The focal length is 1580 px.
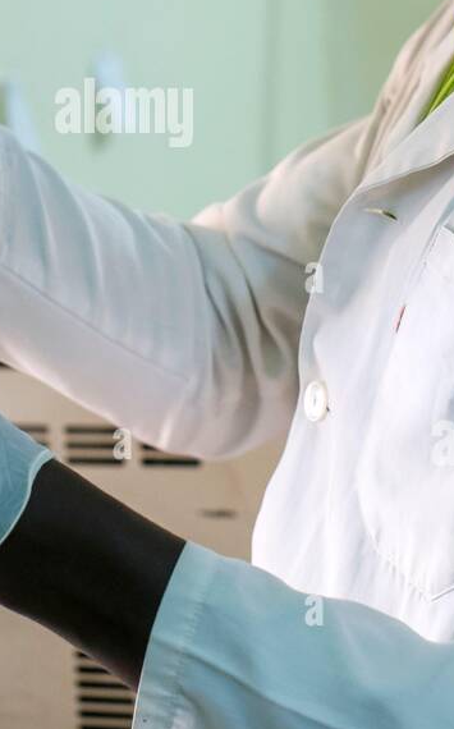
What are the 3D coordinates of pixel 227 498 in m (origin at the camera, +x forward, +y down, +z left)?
(1.55, 0.13, 0.00)

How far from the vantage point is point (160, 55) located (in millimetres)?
2911

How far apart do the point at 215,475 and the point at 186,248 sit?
1.21 feet

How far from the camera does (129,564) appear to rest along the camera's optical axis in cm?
75

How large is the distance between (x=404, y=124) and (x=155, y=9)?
1823mm

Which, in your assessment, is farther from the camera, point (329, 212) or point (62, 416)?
point (62, 416)

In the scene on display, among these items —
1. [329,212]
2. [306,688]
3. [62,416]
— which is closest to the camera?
[306,688]

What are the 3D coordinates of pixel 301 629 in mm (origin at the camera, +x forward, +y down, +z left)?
(764, 123, -34)

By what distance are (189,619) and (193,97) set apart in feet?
7.86

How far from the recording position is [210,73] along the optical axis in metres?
3.19

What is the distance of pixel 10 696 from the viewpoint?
1.60 metres

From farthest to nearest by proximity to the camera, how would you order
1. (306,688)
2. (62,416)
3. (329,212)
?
(62,416), (329,212), (306,688)

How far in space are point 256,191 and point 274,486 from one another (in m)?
0.30

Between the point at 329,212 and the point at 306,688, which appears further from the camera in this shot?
the point at 329,212

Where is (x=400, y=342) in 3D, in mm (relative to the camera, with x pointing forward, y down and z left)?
(940, -14, -102)

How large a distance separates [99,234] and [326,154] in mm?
194

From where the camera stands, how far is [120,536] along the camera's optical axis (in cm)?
76

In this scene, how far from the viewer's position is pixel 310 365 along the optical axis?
42.1 inches

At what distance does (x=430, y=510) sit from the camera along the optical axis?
2.89 feet

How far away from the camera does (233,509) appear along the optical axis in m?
1.55

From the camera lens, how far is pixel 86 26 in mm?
2590

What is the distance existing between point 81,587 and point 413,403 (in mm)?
247
